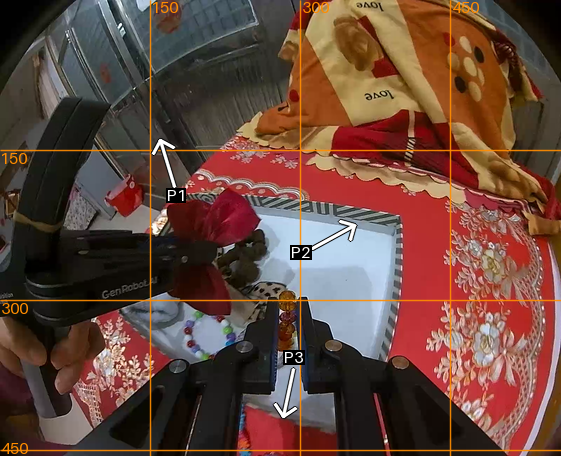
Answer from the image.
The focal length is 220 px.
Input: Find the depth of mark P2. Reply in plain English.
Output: I'd estimate 258 millimeters.
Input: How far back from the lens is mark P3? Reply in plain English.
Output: Estimated at 151 millimeters.
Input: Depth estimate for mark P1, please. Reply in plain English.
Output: Roughly 978 millimeters.
